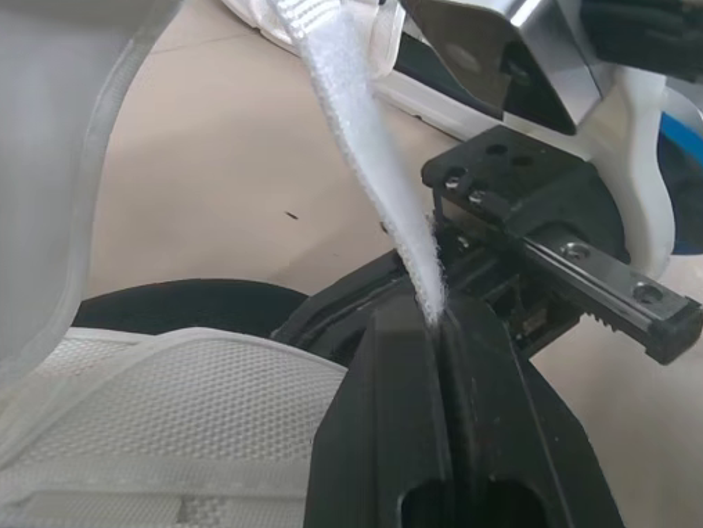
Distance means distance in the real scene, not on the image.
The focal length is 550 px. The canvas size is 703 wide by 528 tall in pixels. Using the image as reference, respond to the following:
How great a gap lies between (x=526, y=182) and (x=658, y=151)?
0.162 feet

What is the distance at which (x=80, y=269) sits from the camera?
0.338ft

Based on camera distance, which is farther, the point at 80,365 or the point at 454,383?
the point at 80,365

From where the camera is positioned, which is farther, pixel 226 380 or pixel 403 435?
pixel 226 380

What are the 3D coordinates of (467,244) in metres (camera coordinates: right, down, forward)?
(0.029, -0.005, 0.136)

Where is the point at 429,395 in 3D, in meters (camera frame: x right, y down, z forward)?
(0.009, 0.016, 0.064)

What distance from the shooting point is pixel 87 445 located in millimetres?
97

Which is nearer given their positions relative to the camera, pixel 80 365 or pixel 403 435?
pixel 403 435

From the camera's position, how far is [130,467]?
0.311ft

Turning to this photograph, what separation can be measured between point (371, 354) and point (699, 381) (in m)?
0.26

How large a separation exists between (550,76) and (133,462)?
0.10m

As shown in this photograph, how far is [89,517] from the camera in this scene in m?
0.09

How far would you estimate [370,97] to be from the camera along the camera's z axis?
84 mm

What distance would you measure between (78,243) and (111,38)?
3.5cm

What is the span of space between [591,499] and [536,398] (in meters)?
0.01

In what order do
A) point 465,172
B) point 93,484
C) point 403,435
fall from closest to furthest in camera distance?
point 403,435 < point 93,484 < point 465,172

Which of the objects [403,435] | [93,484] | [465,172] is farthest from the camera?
[465,172]

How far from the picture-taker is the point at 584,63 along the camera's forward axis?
0.10 meters

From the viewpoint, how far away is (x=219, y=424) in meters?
0.10

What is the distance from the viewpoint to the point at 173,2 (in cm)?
8.7

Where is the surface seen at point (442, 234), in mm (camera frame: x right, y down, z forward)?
(24, -7, 141)

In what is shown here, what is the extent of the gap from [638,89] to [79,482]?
0.13 m

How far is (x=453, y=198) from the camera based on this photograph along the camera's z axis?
5.19 inches
